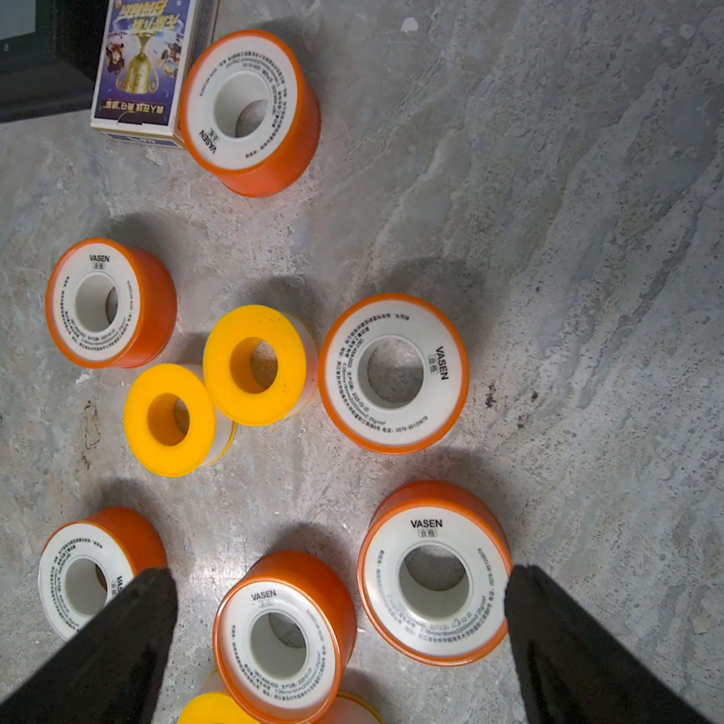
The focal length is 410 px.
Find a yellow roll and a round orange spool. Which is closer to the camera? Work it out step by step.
Yellow roll: at (249, 325), depth: about 20.5 cm
Round orange spool: at (101, 269), depth: about 22.9 cm
Compare the depths: 20.5 < 22.9
Closer: yellow roll
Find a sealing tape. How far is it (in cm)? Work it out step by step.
Position in the image: (104, 549)
Endpoints: (41, 600), (147, 522)
Size in the image = sqrt((147 - 41)^2 + (600 - 522)^2) = 132 px
Real size: about 7.5 cm
Depth = focal length * real size / size in the image = 410 * 7.5 / 132 = 23.3 cm
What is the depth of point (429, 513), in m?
0.181
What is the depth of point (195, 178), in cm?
23.8
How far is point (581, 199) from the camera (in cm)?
18.5
